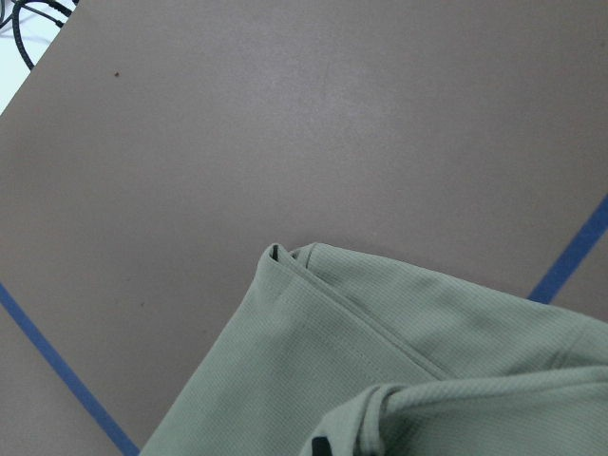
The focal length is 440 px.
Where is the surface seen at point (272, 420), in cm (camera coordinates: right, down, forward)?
(-1.9, 11.4, 25.8)

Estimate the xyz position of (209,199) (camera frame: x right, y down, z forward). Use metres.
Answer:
(-0.065, -0.019, 0.297)

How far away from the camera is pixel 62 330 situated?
0.314m

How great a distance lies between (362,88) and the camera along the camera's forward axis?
278 mm

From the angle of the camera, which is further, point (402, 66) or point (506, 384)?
point (402, 66)

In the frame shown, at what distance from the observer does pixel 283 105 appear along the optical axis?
293 mm

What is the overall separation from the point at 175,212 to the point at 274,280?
8.8cm

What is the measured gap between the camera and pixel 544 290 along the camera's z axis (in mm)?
228

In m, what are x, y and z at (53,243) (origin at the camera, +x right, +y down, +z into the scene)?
(-0.189, 0.013, 0.330)

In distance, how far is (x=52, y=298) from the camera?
0.321 metres

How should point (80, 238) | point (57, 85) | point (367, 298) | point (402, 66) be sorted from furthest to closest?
point (57, 85) > point (80, 238) > point (402, 66) > point (367, 298)

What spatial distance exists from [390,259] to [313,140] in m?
0.092

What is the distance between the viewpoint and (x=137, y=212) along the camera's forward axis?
1.026ft

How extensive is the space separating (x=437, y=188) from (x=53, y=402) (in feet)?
0.968

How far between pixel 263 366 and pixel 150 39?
0.256 meters

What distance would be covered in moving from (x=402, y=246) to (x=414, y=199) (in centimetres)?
2.9

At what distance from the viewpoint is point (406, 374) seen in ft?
0.785

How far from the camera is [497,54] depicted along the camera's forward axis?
0.846 ft

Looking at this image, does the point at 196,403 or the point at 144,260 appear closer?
the point at 196,403

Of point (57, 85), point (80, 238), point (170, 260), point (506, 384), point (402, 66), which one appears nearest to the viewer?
point (506, 384)

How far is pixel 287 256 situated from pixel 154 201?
10.9 centimetres

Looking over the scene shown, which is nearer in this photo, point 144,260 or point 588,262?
point 588,262

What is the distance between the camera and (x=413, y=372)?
9.37 inches
